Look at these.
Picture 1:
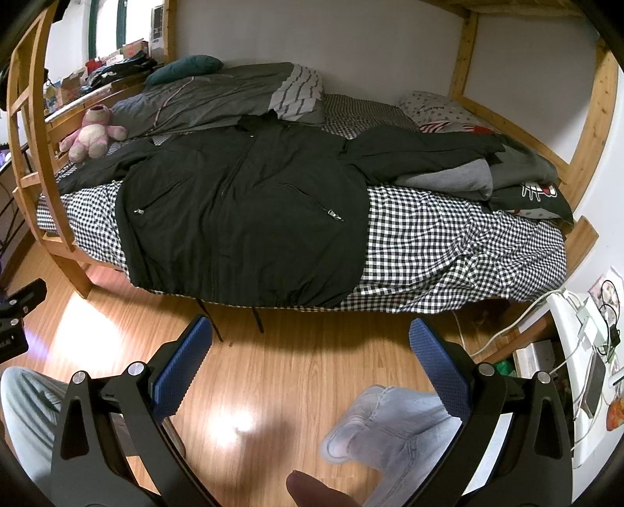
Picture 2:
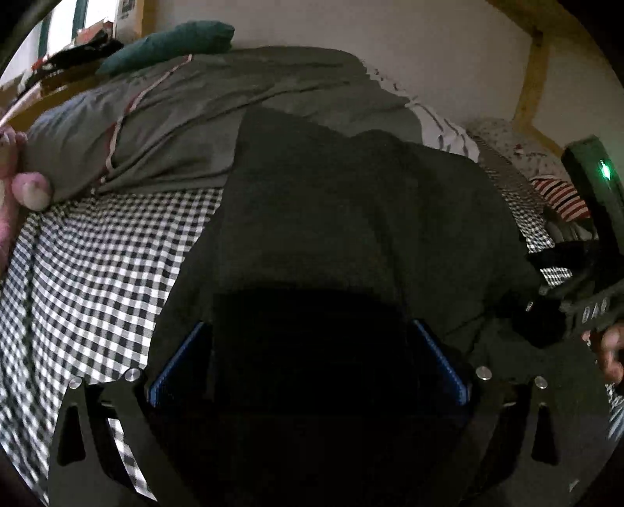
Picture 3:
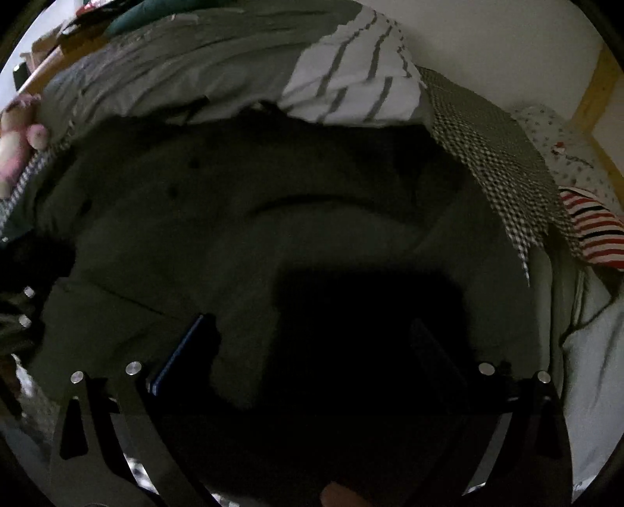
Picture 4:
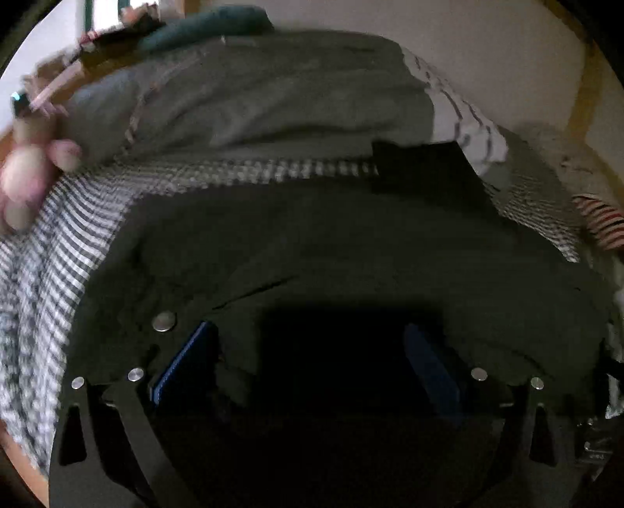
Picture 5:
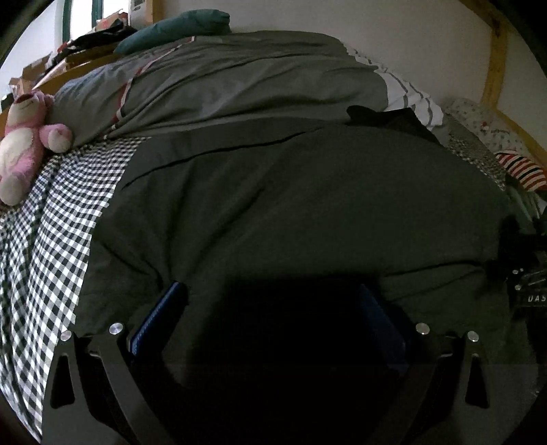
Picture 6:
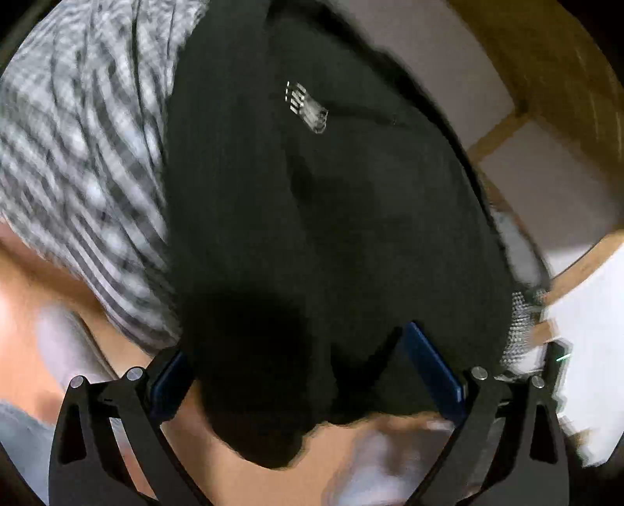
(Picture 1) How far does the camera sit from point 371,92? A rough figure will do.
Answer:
121cm
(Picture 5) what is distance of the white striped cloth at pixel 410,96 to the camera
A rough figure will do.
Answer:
29cm
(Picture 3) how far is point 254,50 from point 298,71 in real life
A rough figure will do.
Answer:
7cm
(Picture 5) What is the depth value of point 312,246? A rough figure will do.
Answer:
11cm
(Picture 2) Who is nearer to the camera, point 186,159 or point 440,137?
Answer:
Point 186,159
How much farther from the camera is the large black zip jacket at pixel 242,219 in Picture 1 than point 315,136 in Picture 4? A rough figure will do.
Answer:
14cm
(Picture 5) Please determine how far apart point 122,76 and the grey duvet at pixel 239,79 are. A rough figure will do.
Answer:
32cm
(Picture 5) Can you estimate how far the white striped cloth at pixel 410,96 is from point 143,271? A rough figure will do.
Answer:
50cm
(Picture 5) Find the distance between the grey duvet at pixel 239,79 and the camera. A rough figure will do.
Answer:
28cm
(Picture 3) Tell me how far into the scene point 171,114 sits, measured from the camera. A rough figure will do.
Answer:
24cm
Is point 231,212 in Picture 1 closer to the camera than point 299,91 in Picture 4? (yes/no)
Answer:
No
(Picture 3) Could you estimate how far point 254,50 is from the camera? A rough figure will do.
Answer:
22cm
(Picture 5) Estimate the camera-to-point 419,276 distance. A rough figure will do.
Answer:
10cm
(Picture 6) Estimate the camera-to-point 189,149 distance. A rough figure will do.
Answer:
9cm
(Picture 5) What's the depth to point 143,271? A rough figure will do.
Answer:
12cm
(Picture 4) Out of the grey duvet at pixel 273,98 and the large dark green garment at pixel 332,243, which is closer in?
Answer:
The large dark green garment
